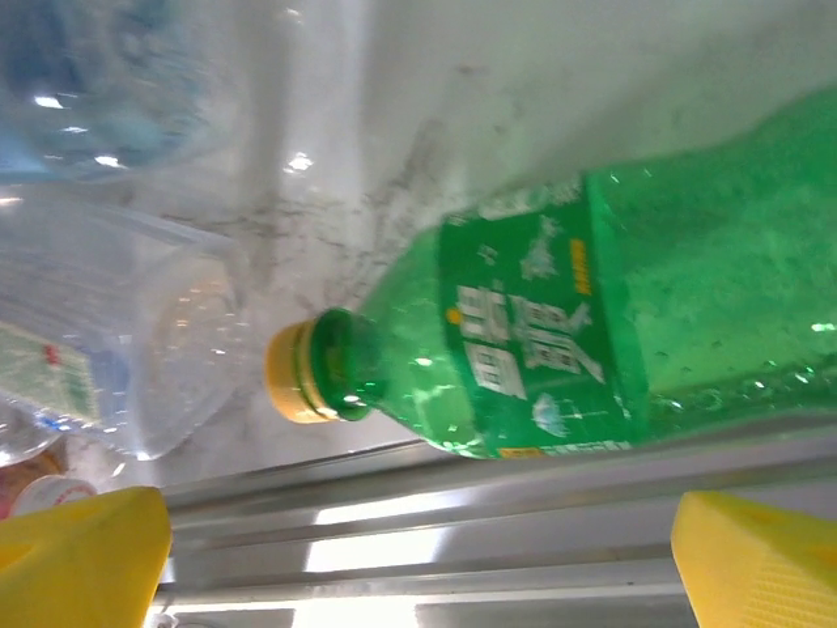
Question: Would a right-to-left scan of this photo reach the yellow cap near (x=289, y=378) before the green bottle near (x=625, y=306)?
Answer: no

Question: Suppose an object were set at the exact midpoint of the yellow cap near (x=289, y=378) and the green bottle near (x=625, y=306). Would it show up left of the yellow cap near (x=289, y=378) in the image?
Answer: no

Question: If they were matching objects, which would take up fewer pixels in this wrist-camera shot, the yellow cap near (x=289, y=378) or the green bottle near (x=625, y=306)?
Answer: the yellow cap

